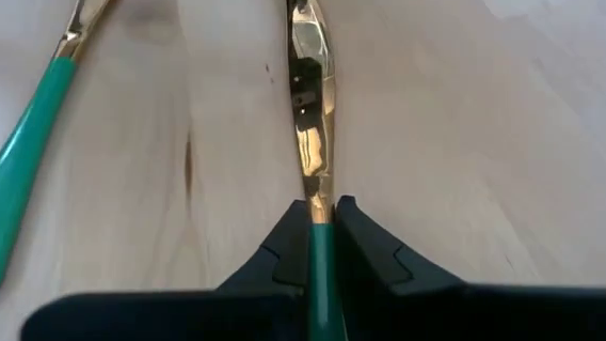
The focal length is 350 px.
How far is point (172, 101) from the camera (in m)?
0.116
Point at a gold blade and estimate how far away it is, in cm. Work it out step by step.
Position in the image: (312, 62)
Edges: (291, 100), (334, 97)
Apparent span = √((334 − 291)² + (100 − 97)²) = 43 px
Real span ≈ 1.4 cm
Distance = focal length × real span ÷ apparent span = 350 × 1.4 ÷ 43 = 11.4 cm
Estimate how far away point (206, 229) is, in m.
0.095
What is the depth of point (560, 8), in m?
0.128
